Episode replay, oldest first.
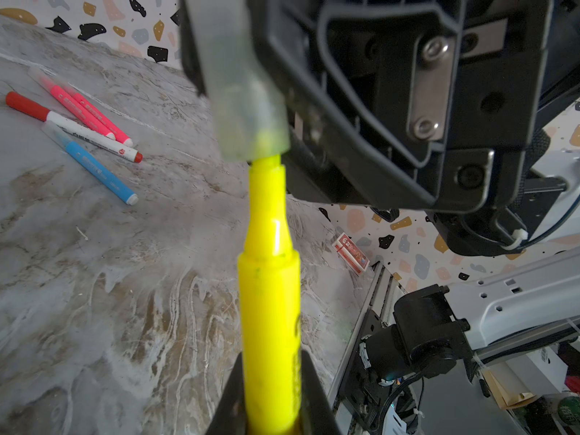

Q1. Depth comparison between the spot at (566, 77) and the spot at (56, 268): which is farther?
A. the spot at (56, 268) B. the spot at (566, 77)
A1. A

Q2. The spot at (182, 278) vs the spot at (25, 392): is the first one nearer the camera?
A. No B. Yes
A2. A

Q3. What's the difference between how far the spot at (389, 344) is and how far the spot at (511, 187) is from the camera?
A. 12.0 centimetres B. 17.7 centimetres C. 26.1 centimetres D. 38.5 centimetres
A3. C

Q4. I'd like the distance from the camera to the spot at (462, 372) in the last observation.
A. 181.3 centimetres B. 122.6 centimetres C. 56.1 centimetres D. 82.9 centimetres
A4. C

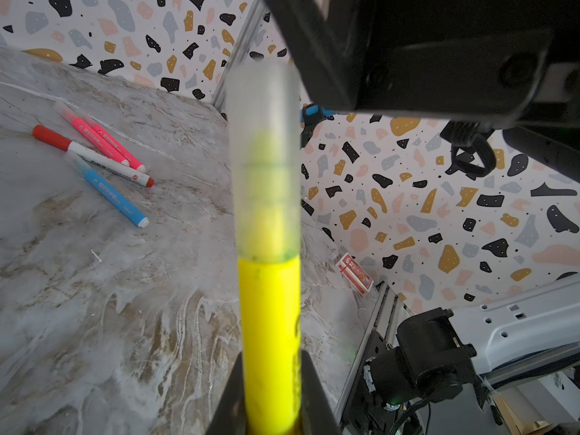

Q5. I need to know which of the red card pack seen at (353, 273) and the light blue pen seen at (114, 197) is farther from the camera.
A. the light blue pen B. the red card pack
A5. B

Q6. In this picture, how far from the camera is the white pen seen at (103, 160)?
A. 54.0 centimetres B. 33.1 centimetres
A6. B

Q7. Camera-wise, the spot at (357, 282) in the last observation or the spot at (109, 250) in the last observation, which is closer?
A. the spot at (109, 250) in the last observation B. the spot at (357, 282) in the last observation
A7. A

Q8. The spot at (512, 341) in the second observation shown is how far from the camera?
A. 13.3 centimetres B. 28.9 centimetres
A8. B

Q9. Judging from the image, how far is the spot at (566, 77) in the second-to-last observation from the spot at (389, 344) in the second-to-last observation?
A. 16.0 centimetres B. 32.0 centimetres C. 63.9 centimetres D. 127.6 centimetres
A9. B

